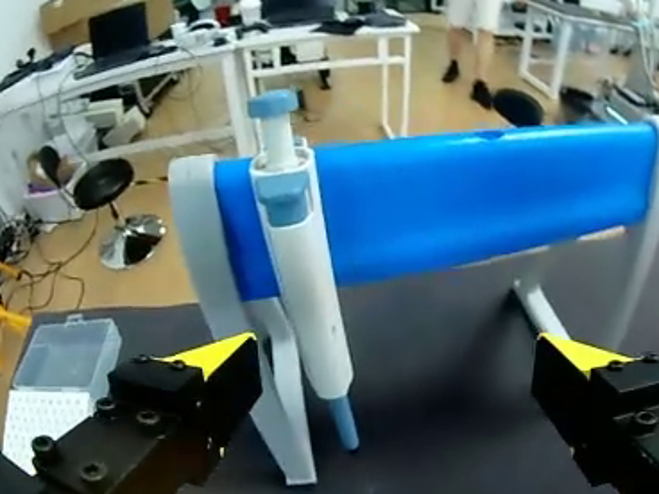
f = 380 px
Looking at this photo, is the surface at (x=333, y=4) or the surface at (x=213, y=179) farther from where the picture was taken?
The surface at (x=333, y=4).

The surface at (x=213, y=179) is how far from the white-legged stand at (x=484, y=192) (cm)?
12.8 centimeters.

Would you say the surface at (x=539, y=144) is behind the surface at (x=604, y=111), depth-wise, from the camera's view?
No.

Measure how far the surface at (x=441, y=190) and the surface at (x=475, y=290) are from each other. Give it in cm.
28.8 centimeters.

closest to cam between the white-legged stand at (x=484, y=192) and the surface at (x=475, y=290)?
The white-legged stand at (x=484, y=192).

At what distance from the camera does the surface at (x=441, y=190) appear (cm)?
17.4 centimeters.

